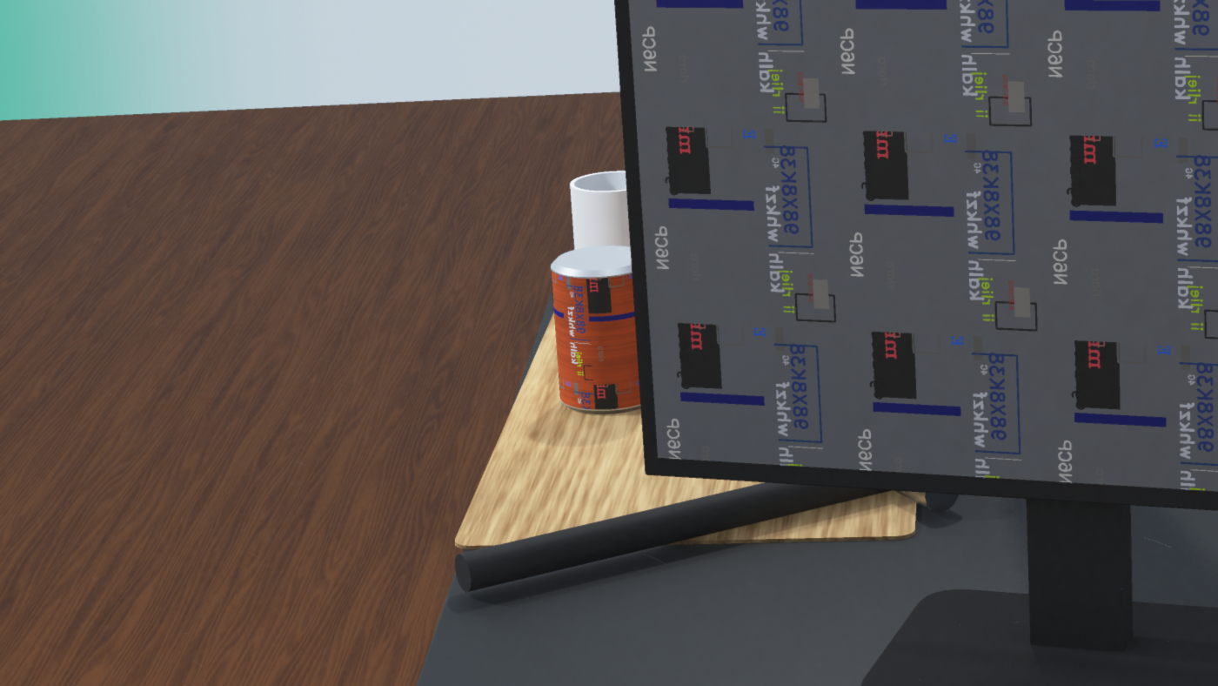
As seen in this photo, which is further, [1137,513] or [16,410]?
[16,410]

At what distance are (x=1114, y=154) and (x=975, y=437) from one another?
0.187 m

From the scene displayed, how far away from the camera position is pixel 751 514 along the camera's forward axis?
208.4cm

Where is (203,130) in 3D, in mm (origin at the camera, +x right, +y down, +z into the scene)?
(-873, -458, 6869)

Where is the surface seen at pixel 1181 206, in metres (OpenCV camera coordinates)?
(0.311, -0.074, 1.736)

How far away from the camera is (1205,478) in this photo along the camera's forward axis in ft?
5.831

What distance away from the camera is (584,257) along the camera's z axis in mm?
2345

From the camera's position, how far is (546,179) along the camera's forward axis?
6.245m

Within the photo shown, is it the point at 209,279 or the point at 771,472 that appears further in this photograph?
the point at 209,279

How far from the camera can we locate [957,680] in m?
1.813

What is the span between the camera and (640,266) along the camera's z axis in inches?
73.29

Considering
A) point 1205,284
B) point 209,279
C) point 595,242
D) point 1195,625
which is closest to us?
point 1205,284

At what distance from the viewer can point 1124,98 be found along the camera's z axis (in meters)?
1.729

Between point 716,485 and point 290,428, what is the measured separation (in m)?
2.729

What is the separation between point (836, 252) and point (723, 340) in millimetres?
91

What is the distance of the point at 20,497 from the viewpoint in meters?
4.624

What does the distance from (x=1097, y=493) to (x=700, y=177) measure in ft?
0.945
